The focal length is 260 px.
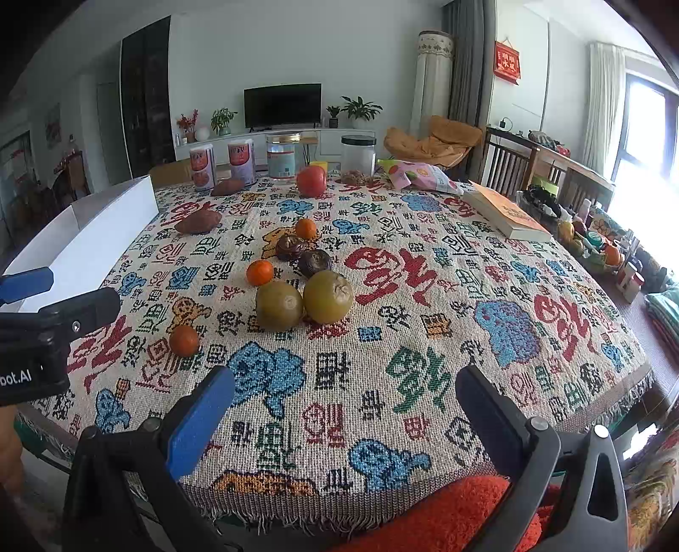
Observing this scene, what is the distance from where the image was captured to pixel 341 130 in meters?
2.443

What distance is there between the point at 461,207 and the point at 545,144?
2.144 metres

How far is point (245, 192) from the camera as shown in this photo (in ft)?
1.804

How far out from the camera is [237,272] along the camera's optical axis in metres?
0.322

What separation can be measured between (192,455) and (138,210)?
0.547 meters

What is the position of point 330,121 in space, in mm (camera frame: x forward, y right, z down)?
(2439, -138, -1889)

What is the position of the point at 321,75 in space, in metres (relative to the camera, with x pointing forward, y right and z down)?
(2.105, -0.237, -2.347)

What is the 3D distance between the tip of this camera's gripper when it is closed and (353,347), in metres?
0.115

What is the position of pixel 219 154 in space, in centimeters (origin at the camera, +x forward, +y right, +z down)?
(243.0, -141.0, -156.4)

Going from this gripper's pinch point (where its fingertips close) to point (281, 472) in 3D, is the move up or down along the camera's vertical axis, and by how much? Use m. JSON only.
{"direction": "down", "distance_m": 0.093}

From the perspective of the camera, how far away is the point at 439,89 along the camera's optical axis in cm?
197.3

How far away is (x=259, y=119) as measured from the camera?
2.347 metres

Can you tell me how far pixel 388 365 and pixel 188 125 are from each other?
3415 millimetres

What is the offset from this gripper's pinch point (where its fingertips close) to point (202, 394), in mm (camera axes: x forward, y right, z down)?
(-49, -52, 0)

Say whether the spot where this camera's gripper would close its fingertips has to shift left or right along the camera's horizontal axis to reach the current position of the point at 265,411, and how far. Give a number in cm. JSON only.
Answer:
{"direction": "left", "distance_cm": 6.4}

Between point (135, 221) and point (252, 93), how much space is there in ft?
9.028

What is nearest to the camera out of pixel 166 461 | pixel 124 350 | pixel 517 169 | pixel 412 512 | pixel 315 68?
pixel 166 461

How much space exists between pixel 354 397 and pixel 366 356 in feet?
0.144

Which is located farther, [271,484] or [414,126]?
[414,126]

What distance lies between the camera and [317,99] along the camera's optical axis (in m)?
2.276

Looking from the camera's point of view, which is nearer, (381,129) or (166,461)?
(166,461)

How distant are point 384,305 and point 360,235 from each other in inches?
5.68

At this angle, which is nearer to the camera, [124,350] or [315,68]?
[124,350]

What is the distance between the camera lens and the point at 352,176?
1.923ft

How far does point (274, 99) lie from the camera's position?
87.41 inches

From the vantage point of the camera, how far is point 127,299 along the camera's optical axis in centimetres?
27.3

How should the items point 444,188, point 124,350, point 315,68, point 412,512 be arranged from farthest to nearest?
point 315,68, point 444,188, point 124,350, point 412,512
